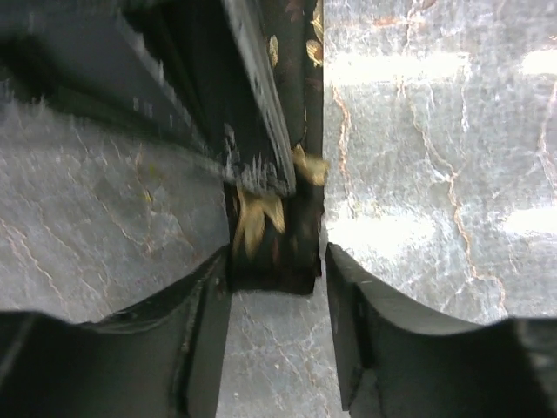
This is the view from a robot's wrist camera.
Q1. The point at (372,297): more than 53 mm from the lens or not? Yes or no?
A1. yes

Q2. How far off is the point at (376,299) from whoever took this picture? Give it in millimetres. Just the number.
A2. 87

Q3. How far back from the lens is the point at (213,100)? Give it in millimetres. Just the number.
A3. 95

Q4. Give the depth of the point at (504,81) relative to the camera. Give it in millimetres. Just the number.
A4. 147

